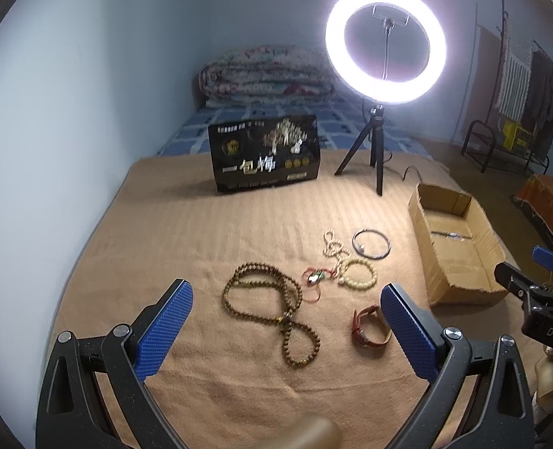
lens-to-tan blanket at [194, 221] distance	17.0 in
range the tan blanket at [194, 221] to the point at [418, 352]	16.8 in
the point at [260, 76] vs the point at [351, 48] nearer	the point at [351, 48]
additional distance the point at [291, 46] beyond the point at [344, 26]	24.8 in
